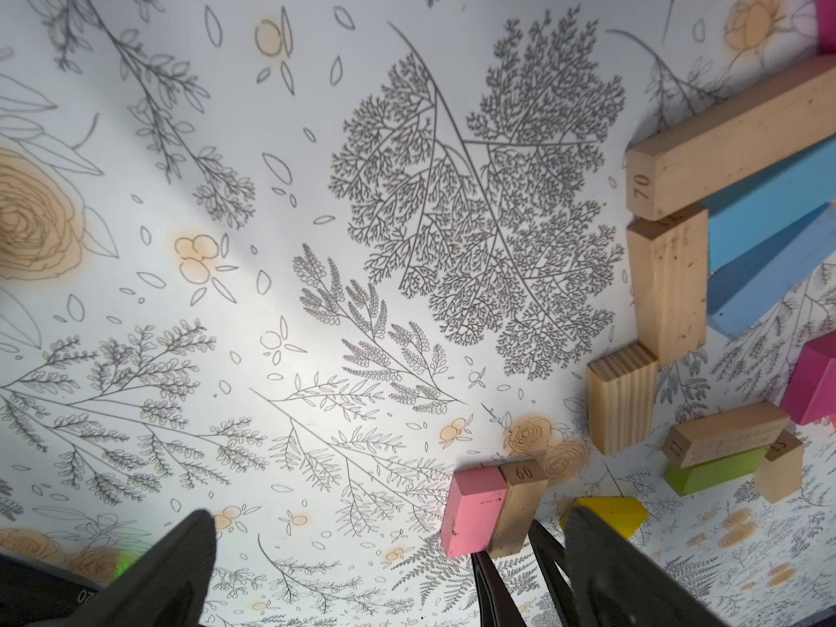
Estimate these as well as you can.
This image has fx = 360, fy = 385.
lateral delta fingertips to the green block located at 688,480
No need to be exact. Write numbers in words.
right by twenty-one centimetres
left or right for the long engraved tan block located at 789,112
right
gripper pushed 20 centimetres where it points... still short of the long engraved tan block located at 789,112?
no
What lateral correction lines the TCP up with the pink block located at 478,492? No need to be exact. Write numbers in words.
right by five centimetres
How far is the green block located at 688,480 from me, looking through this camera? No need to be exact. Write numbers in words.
twenty-five centimetres
